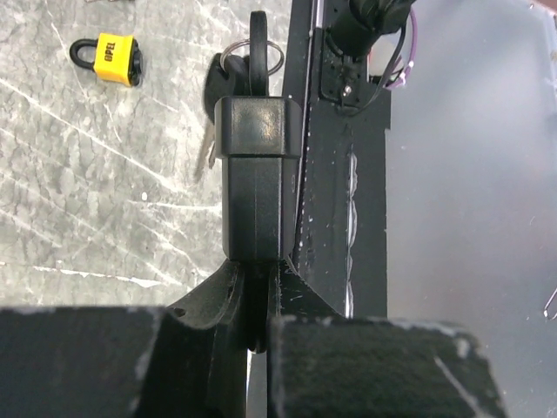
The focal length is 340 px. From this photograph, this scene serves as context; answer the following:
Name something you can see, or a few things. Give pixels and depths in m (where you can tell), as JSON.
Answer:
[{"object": "black-headed key", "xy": [224, 84]}, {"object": "black padlock", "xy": [253, 165], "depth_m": 0.097}]

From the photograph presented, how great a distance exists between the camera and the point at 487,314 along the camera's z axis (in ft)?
1.488

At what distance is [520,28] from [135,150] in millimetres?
750

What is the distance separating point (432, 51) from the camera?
1.808 feet

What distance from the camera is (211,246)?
35.9cm

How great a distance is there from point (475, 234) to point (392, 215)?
143 millimetres

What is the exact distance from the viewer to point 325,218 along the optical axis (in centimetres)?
41.0

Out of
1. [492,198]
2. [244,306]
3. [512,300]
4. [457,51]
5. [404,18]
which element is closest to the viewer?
[244,306]

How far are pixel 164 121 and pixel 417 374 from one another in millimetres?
389

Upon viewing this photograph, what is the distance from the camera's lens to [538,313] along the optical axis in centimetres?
48.5

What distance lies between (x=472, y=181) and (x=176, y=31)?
45.9 centimetres

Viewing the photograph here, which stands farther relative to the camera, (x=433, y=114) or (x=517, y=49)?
(x=517, y=49)

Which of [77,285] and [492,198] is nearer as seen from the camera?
[77,285]

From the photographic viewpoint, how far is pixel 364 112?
468 millimetres

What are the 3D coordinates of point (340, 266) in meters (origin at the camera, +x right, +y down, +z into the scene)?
(0.074, 0.064, 0.399)

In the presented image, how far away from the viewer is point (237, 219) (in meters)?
0.099

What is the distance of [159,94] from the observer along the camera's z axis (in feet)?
1.254

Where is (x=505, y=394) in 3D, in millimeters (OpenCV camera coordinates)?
(291, 234, 431)
